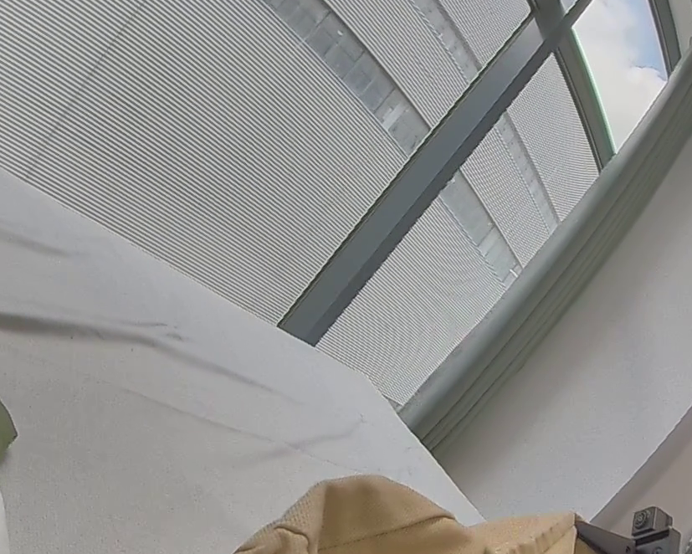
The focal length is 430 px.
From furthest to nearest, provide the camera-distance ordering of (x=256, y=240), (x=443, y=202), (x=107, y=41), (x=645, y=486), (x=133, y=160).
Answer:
(x=645, y=486)
(x=443, y=202)
(x=256, y=240)
(x=133, y=160)
(x=107, y=41)

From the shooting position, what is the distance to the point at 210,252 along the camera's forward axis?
1305 mm

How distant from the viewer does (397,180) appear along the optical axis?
1.582 m

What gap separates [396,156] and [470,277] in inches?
23.95

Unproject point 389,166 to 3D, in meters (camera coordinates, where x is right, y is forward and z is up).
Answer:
(0.158, 1.563, 0.393)

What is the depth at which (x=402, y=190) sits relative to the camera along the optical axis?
155.8cm

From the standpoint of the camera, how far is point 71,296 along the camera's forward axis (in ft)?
1.825

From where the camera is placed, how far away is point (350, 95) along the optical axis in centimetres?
136.7

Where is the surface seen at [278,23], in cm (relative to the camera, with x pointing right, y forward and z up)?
(-17.1, 115.7, 72.2)

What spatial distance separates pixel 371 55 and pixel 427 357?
1220mm

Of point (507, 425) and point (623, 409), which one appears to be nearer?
point (623, 409)

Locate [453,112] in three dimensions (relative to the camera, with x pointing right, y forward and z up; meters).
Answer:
(0.399, 1.589, 0.609)

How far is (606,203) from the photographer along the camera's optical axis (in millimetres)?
1933

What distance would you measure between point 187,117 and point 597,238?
6.153ft

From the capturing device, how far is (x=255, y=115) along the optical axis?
4.031ft

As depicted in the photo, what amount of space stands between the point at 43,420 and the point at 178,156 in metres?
0.967

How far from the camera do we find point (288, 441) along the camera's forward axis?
67.3cm

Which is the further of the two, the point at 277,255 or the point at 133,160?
the point at 277,255

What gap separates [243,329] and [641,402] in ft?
5.829

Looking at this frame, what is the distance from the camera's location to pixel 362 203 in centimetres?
157.1

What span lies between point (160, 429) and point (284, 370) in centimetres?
57.4

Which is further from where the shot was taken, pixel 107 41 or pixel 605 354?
pixel 605 354

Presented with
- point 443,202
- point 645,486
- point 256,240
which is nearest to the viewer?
point 256,240
